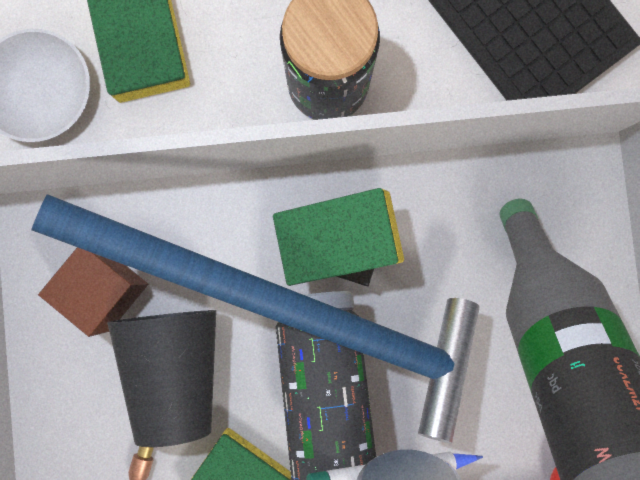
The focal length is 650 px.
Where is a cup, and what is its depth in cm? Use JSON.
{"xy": [167, 375], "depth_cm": 50.6}
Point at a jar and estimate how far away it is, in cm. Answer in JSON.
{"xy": [324, 398], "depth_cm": 47.9}
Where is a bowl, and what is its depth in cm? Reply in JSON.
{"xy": [40, 85], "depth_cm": 60.2}
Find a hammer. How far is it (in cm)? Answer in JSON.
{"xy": [283, 305], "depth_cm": 45.1}
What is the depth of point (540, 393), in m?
0.431
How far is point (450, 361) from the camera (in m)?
0.502
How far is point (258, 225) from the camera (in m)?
0.595
